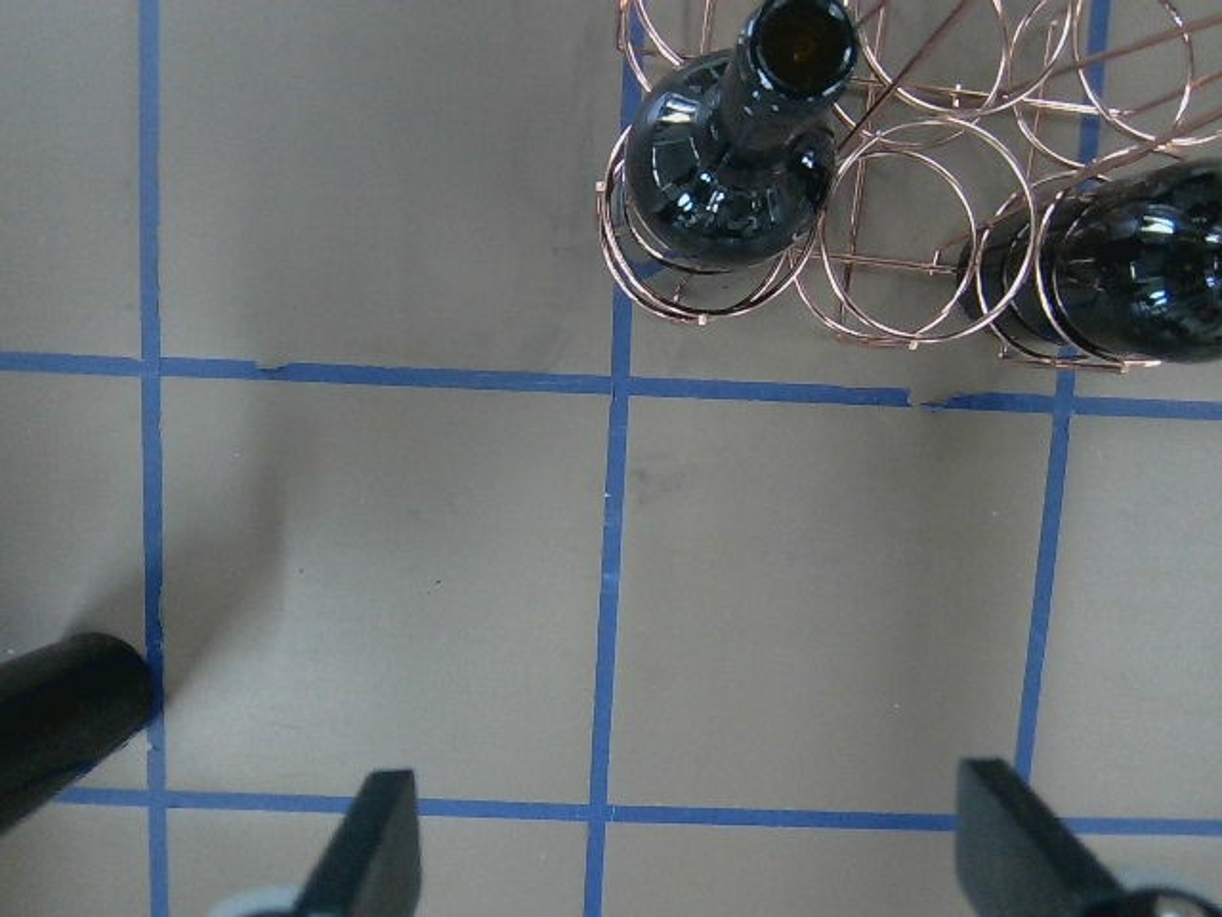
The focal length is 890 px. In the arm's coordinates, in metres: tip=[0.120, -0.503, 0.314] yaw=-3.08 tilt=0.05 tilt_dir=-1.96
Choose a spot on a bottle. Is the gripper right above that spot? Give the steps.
Bottle: at (732, 151)
Spot straight below the gripper: (625, 529)
Offset right in the picture ~ 0.028 m
Offset up in the picture ~ 0.141 m
Picture right, in the arm's axes = (cos(yaw), sin(yaw)) = (cos(-3.08), sin(-3.08)) = (-0.998, -0.062)
Picture up, in the arm's axes = (-sin(yaw), cos(yaw)) = (0.062, -0.998)
Move = offset right * picture right + offset up * picture up = 0.028 * (-0.998, -0.062) + 0.141 * (0.062, -0.998) = (-0.019, -0.142) m
New position = tip + move = (0.120, -0.503) + (-0.019, -0.142) = (0.101, -0.645) m
Distance to move = sqrt((-0.019)**2 + (-0.142)**2) = 0.143 m
Lined up (within 0.02 m)? 0.143 >= 0.02, so no
